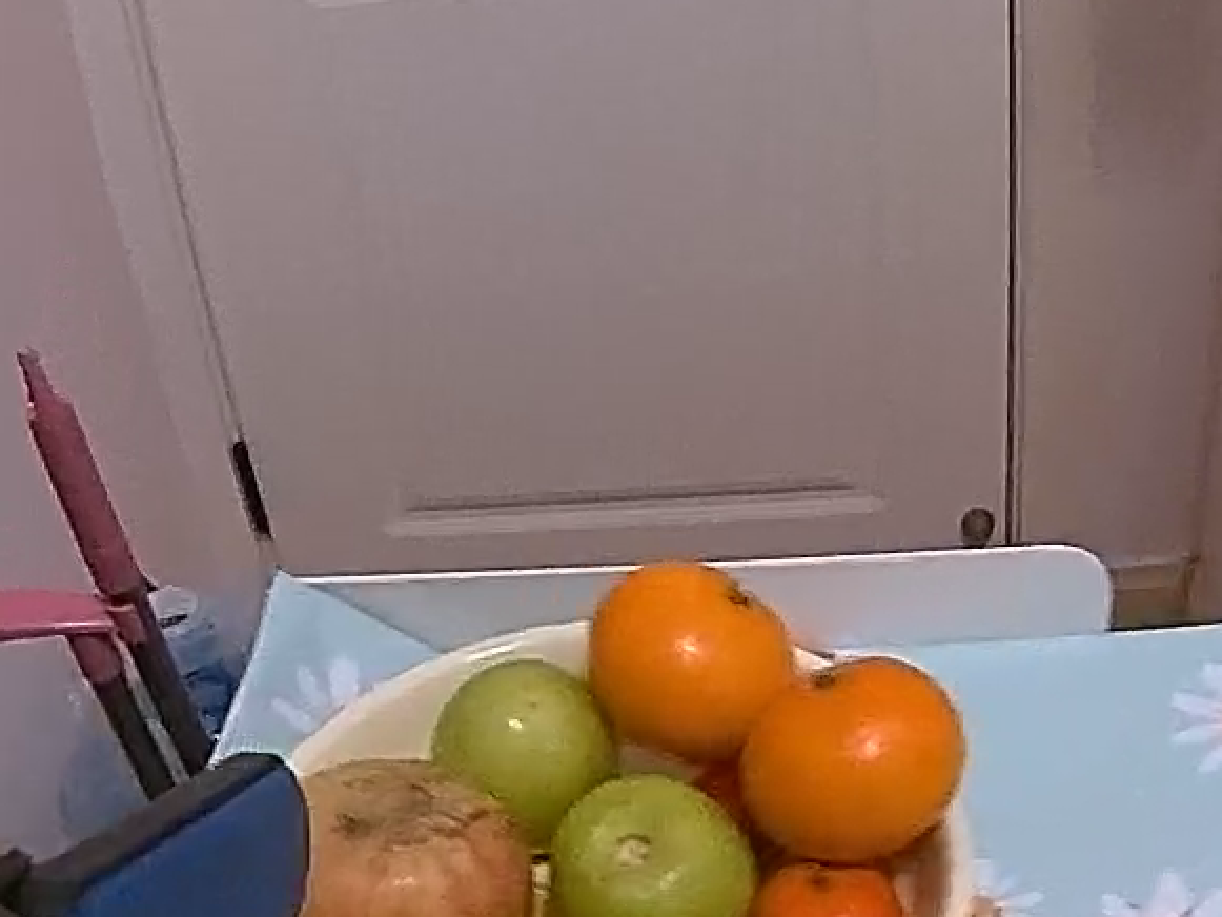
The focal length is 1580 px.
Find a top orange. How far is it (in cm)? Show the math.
Pixel: (695, 653)
Edge pixels: (620, 741), (740, 588)
Apparent size = √((740 - 620)² + (741 - 588)²) = 194 px
True size ≈ 5.4 cm
Distance = focal length · true size / apparent size = 1580 · 5.4 / 194 = 44.0 cm
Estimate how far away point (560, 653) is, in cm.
47.6
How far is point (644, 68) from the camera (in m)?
1.30
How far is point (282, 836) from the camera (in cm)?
13.6
